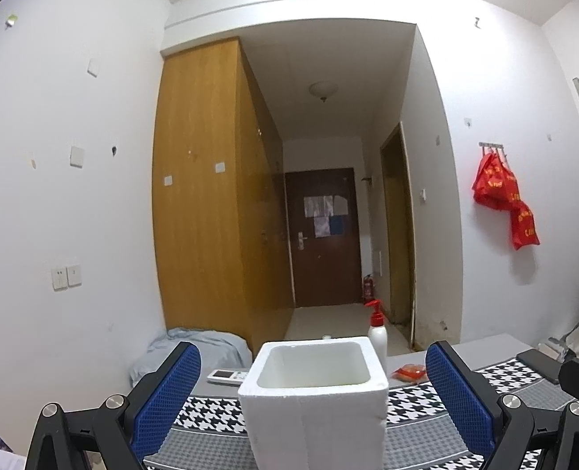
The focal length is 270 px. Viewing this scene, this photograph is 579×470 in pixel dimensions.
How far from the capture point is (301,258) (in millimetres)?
4050

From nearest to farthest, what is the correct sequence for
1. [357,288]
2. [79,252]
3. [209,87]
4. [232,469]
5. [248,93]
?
[232,469] < [79,252] < [209,87] < [248,93] < [357,288]

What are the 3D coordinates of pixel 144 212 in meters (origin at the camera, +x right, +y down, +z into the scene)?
(-0.896, -0.158, 1.520)

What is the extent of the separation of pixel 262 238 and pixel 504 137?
195.2cm

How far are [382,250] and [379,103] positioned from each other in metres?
1.780

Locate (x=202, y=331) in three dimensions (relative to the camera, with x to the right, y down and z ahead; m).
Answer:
(-0.533, 0.569, 1.517)

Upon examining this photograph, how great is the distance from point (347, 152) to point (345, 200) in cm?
76.6

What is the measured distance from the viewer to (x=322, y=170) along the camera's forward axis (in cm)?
403.7

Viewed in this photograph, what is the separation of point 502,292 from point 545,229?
582mm

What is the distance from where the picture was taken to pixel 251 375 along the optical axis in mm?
323

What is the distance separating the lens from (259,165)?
7.355 ft

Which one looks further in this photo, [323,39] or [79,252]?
[323,39]

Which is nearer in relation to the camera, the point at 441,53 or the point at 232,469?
the point at 232,469

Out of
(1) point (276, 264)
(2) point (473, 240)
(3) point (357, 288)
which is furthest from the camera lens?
(3) point (357, 288)

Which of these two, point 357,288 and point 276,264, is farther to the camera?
point 357,288

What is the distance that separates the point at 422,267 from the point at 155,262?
76.43 inches

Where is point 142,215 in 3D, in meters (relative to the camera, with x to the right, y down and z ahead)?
(-0.896, -0.140, 1.492)

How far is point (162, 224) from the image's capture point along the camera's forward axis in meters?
1.598

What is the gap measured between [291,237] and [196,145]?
263.7 cm

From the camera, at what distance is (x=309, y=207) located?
4.049m

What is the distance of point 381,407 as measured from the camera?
0.255 meters

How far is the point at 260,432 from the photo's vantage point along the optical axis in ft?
0.886

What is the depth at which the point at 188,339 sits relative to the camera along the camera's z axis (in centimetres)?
147.3
